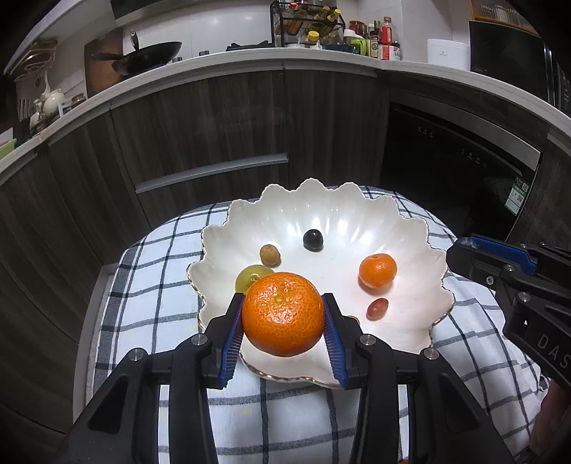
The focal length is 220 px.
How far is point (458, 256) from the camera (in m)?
0.10
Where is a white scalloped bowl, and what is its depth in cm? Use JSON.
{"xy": [357, 226], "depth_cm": 31.1}
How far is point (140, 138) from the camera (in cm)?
56.5
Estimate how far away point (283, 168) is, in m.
0.79
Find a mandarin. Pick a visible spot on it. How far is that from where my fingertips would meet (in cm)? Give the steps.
Where the fingertips would meet: pixel (282, 300), depth ≈ 13.1 cm
Mandarin: pixel (282, 306), depth ≈ 9.7 cm
Forward = object depth − fingertip depth = 9.7 − 13.1 = -3.4 cm
Right of the fingertips ≈ 0.0 cm
Down from the fingertips ≈ -0.6 cm
Straight-line distance = √(forward² + right² + down²) = √((-3.4)² + 0.0² + (-0.6)²) = 3.5 cm
